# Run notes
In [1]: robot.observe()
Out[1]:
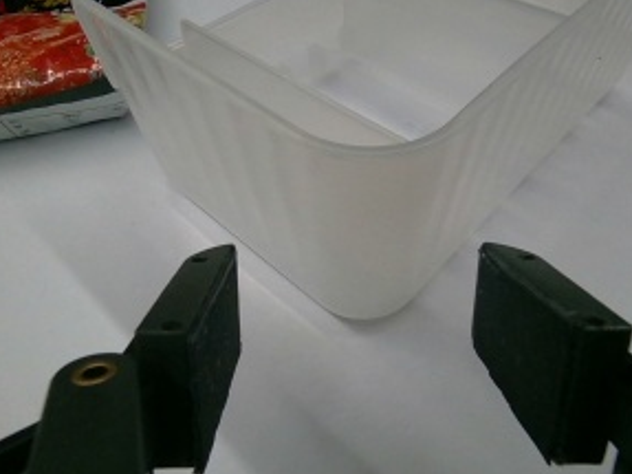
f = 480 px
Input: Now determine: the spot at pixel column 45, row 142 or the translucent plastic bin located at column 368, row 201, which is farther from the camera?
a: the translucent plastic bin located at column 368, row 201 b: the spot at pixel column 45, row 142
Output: b
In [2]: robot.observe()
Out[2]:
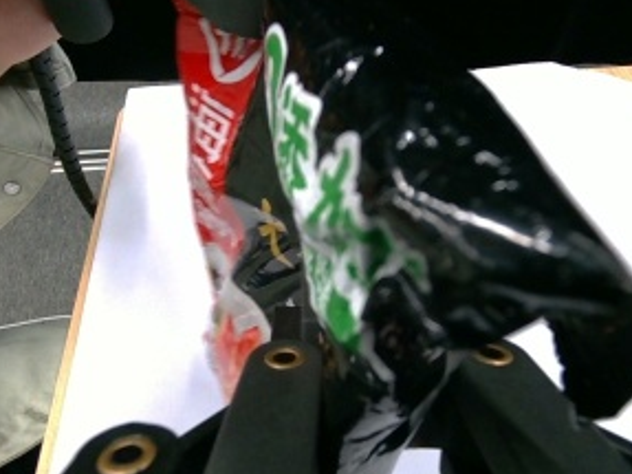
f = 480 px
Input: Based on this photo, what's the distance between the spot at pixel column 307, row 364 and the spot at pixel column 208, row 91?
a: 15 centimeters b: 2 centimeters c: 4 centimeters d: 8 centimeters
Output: d
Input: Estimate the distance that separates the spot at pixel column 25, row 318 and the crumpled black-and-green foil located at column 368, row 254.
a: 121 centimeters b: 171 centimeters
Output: a
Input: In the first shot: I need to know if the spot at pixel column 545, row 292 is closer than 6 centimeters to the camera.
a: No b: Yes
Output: a
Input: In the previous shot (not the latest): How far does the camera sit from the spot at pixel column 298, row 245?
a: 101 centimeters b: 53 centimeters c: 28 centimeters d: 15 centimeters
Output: d
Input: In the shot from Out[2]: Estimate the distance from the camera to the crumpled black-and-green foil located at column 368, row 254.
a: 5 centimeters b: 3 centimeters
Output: a
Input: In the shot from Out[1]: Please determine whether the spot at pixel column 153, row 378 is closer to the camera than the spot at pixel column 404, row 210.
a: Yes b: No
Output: a
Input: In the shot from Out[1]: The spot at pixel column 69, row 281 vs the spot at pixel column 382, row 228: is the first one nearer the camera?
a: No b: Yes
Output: a
